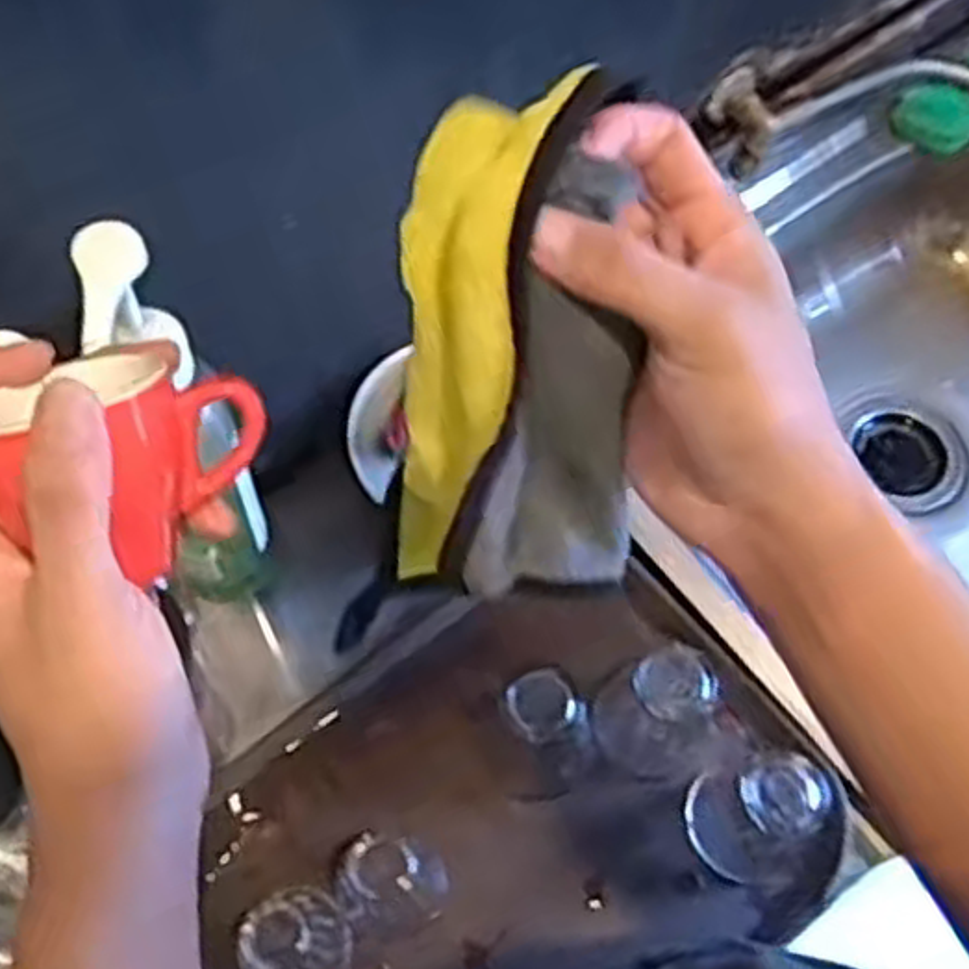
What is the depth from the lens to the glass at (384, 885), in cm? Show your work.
Edge pixels: (332, 885), (450, 885)
Real span across the view ≈ 7.0 cm
Apparent span = 450 − 332 = 118 px
Focal length ≈ 1230 px
Distance = focal length × real span / apparent span = 1230 × 7.0 / 118 = 73.0 cm
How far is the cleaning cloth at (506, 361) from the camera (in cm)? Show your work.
Edge pixels: (569, 70), (563, 585)
Real span across the view ≈ 16.9 cm
Apparent span = √((569 − 563)² + (585 − 70)²) = 515 px
Distance = focal length × real span / apparent span = 1230 × 16.9 / 515 = 40.4 cm
